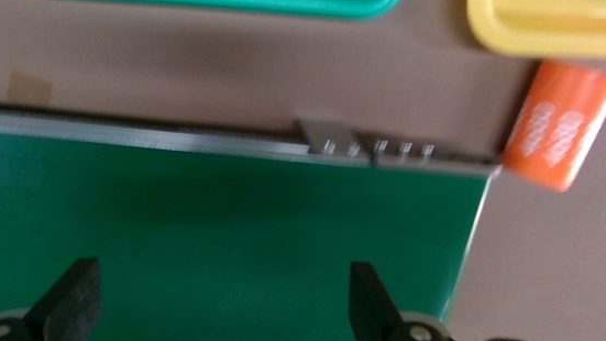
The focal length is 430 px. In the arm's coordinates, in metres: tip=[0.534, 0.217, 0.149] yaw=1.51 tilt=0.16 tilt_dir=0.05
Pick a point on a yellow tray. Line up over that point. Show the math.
Yellow tray: pixel (526, 10)
Going straight down, the gripper lands at: (233, 181)
Offset right in the image ≈ 0.200 m
Offset up in the image ≈ 0.091 m
Image right, in the arm's axes = (cos(yaw), sin(yaw)) = (cos(1.51), sin(1.51)) = (0.061, 0.998)
Image up, in the arm's axes = (-sin(yaw), cos(yaw)) = (-0.998, 0.061)
Move = offset right * image right + offset up * image up = 0.200 * (0.061, 0.998) + 0.091 * (-0.998, 0.061) = (-0.079, 0.205) m
Target = tip + move = (0.534, 0.217) + (-0.079, 0.205) = (0.455, 0.422) m
Distance to move = sqrt((-0.079)^2 + 0.205^2) = 0.220 m
Already lined up (within 0.02 m)? 0.220 >= 0.02, so no
